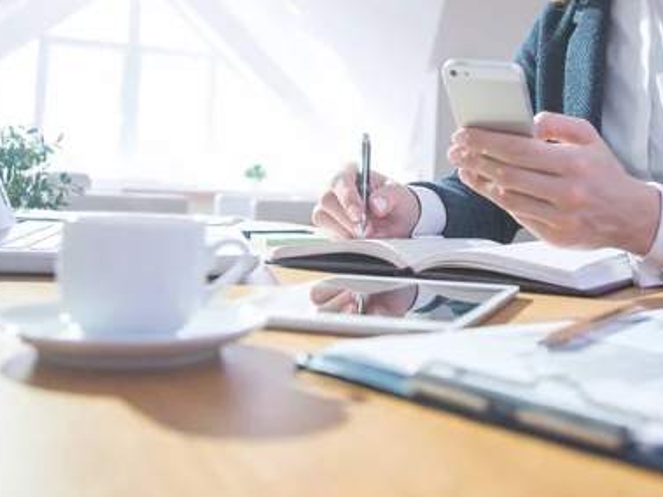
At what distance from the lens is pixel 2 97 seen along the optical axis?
5.62 meters

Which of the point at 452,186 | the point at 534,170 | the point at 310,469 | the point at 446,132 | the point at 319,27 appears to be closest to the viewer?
the point at 310,469

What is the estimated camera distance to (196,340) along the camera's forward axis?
0.44 m

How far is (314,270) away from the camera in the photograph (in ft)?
3.08

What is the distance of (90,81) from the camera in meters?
5.89

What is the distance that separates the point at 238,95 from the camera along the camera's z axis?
619 centimetres

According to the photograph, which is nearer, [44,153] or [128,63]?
[44,153]

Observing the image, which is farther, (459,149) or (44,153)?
(44,153)

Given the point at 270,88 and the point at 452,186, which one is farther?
the point at 270,88

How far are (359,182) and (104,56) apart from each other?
5.17 m

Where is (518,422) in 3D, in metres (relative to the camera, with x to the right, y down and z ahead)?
(0.08, 0.07, 0.36)

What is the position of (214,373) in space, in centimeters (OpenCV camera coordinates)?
(-6, 7, 46)

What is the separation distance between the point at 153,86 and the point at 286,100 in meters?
0.93

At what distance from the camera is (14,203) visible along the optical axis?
6.80 feet

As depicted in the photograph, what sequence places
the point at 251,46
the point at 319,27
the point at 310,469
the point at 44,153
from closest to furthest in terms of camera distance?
the point at 310,469 < the point at 44,153 < the point at 319,27 < the point at 251,46

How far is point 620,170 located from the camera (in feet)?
2.37

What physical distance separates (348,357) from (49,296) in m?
0.37

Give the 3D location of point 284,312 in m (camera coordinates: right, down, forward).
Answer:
(-0.03, 0.04, 0.59)

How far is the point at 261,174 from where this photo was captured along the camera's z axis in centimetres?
594

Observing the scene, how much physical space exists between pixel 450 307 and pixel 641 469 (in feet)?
1.06

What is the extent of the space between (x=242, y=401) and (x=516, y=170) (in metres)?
0.40

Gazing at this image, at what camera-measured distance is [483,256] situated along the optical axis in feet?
2.77

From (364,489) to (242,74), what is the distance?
6001 mm
